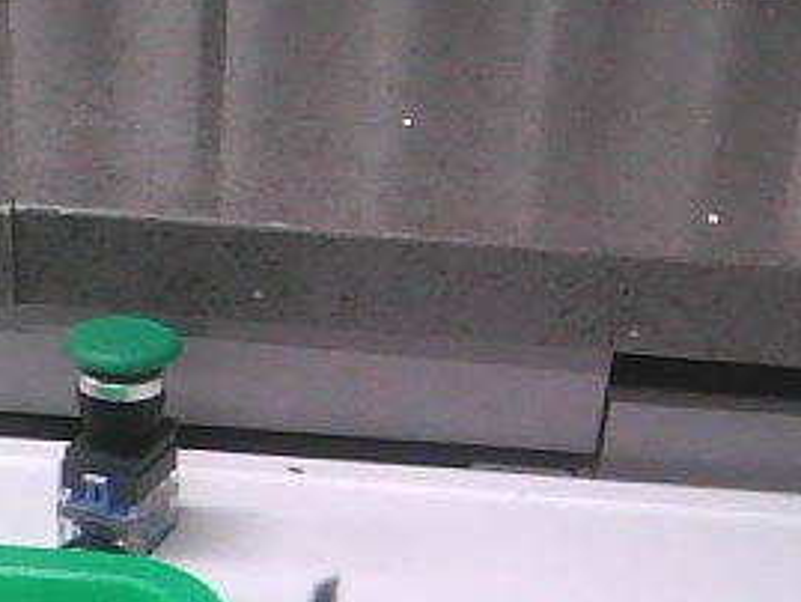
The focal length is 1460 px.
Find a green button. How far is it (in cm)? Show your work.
Position in the image: (135, 347)
Edge pixels: (66, 347), (180, 347)
Size in pixels = 180 − 66 = 114 px
Physical size ≈ 3.6 cm
Depth = focal length × physical size / size in pixels = 1460 × 3.6 / 114 = 46.1 cm
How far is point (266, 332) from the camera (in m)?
0.55
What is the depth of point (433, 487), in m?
0.55
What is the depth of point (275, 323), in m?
0.54
